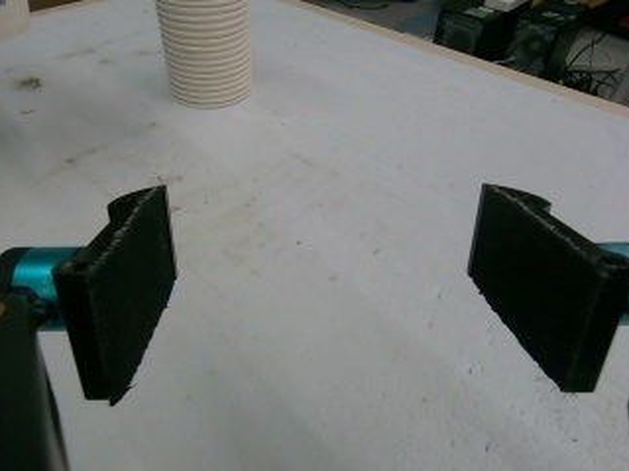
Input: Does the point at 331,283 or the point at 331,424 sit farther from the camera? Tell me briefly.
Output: Probably the point at 331,283.
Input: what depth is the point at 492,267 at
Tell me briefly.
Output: 10.7 cm.
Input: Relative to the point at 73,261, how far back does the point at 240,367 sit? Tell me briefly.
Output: Approximately 12.0 cm.
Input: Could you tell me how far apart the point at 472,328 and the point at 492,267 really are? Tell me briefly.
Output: It's about 11.9 cm.
